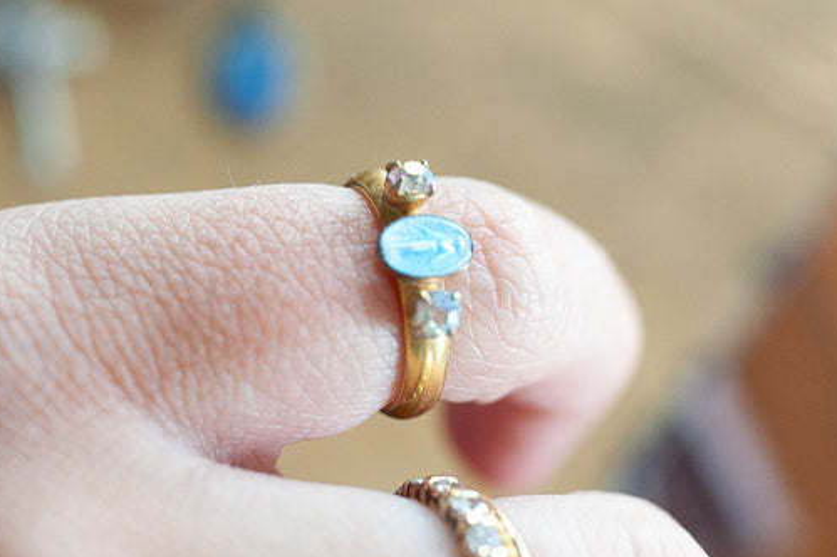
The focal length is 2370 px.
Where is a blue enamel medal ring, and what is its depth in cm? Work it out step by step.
Location: (418, 277)
Edge pixels: (406, 161), (431, 408)
Span in pixels = √((431 − 406)² + (408 − 161)²) = 248 px
Real span ≈ 1.9 cm
Depth = focal length × real span ÷ span in pixels = 2370 × 1.9 ÷ 248 = 18.2 cm
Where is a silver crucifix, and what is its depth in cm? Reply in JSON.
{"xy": [10, 52], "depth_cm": 29.1}
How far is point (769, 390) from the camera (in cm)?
32.5
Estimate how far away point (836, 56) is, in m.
0.302
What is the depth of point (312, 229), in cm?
18.2
